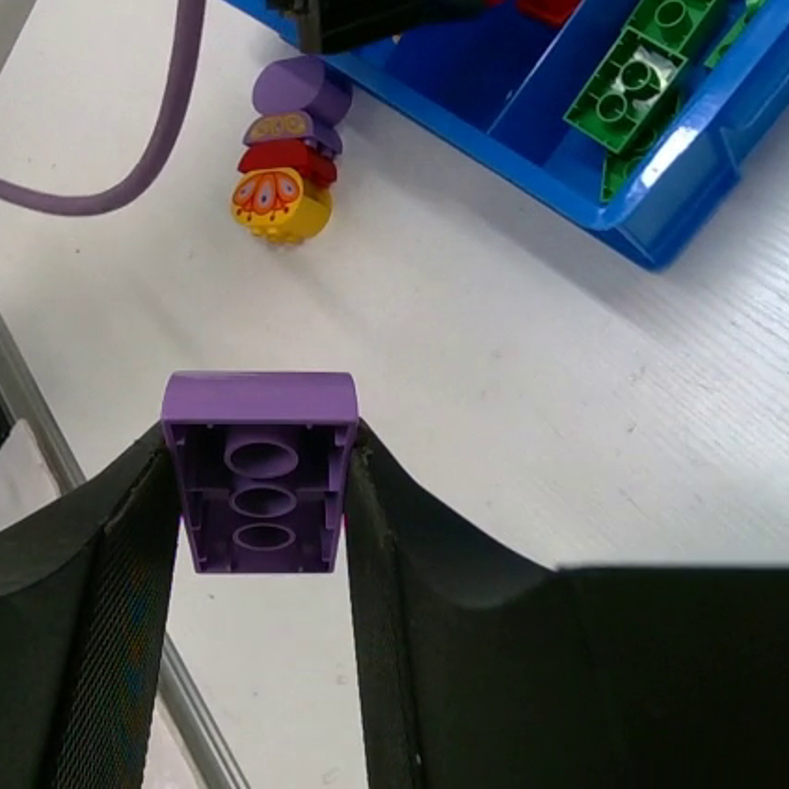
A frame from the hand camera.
Suppose the robot wants the green lego seen at (678, 15) to leave its view as fast as possible. Should it rotate the camera right or left?
Left.
If the green lego seen at (678, 15) slid into the yellow lego seen at (278, 203), which way would the yellow lego seen at (278, 203) get knocked from the camera's view, left or right?
Left.
